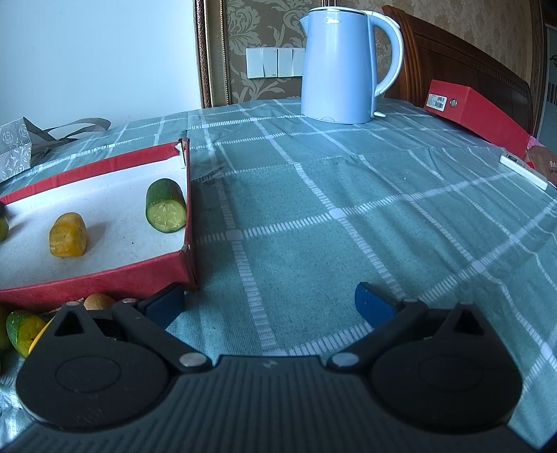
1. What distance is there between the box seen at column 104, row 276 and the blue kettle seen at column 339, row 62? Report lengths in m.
0.476 metres
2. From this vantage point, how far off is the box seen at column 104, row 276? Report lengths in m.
0.129 metres
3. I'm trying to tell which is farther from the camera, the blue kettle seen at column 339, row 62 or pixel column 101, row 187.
The blue kettle seen at column 339, row 62
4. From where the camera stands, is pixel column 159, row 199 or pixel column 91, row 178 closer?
Pixel column 159, row 199
